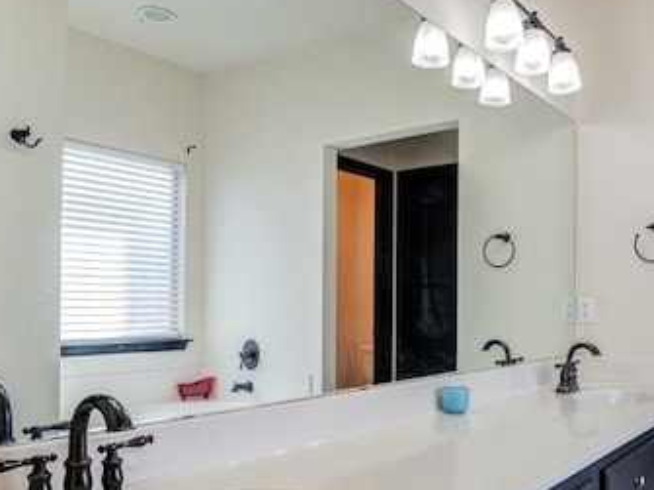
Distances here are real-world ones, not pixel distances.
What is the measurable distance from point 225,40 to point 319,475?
0.99 m

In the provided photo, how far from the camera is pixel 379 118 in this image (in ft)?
6.48

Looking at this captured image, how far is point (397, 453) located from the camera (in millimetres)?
1444

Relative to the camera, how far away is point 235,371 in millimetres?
1458

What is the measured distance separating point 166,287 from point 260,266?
28cm

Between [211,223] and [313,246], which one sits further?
[313,246]

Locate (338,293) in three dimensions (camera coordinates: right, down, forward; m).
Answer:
(0.04, 0.14, 1.82)

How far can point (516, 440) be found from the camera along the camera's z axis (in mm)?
1519

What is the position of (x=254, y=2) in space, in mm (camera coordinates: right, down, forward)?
(-158, -569, 1612)

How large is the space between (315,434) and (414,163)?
97 cm

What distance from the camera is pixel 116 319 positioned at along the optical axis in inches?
50.4

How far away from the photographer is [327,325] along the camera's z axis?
1.75m

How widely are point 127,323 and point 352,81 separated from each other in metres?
0.94

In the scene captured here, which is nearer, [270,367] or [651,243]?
[270,367]

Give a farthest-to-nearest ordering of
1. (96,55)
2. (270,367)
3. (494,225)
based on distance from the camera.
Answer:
(494,225) → (270,367) → (96,55)

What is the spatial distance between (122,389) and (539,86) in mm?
2064

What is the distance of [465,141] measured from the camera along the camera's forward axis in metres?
2.30

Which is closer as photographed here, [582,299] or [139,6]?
[139,6]

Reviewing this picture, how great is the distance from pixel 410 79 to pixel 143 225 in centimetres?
106

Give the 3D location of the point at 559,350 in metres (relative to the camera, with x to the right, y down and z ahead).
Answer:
(1.04, 0.47, 2.68)

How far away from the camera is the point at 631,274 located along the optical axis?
8.55 ft

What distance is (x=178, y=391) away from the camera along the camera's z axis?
135 cm

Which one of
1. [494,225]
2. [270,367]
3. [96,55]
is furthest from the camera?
[494,225]
